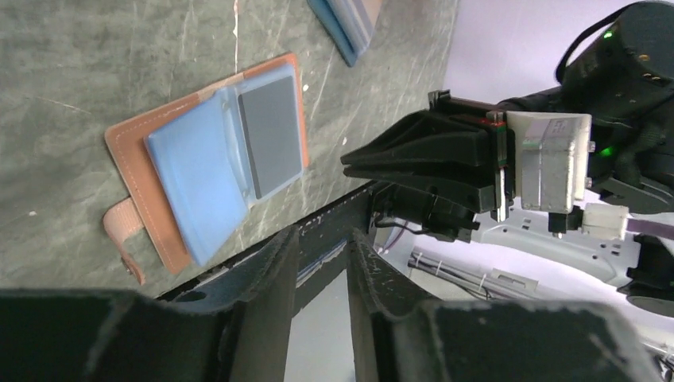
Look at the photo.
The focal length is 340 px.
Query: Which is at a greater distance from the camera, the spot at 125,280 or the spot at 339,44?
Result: The spot at 339,44.
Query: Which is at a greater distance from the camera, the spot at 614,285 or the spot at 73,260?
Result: The spot at 614,285.
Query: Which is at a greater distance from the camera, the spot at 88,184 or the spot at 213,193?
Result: The spot at 213,193.
